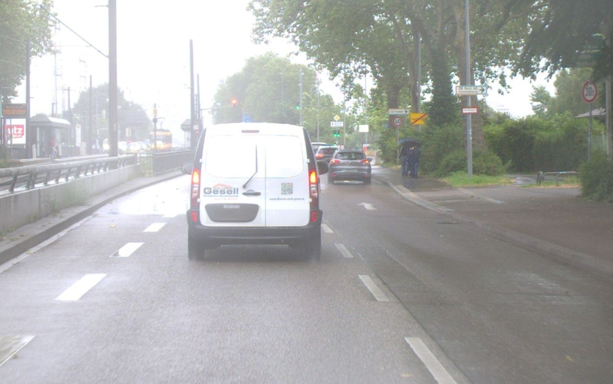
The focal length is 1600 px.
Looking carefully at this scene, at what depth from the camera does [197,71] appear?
1963cm

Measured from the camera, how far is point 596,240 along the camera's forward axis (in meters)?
23.9

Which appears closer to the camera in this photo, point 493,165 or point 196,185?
point 196,185

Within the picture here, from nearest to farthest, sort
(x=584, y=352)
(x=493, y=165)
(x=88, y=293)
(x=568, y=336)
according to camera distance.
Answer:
(x=584, y=352) → (x=568, y=336) → (x=88, y=293) → (x=493, y=165)

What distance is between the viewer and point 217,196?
19.7 metres

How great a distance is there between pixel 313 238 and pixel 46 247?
5.10 metres

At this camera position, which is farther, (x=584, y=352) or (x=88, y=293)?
(x=88, y=293)

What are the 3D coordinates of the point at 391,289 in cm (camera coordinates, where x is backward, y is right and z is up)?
(-1654, 88, -100)

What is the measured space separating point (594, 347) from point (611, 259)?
321 inches

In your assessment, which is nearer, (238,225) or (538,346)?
(538,346)

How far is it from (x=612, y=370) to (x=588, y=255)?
10723mm

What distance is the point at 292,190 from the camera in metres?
19.7

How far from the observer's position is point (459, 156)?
6538cm

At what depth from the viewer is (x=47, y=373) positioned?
10555 millimetres

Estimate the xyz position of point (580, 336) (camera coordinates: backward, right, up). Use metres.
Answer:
(-12.97, 2.22, -1.16)

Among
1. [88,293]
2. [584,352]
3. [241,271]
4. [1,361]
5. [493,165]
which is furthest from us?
[493,165]

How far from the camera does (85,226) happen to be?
94.2ft

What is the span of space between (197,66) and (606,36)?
14.6 metres

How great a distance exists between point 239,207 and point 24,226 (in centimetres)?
625

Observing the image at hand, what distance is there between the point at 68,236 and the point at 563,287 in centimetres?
1073

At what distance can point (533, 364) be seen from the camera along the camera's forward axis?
11235 mm

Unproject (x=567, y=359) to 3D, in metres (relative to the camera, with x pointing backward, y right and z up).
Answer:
(-11.45, 1.87, -1.19)

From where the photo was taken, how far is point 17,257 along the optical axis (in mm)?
20311
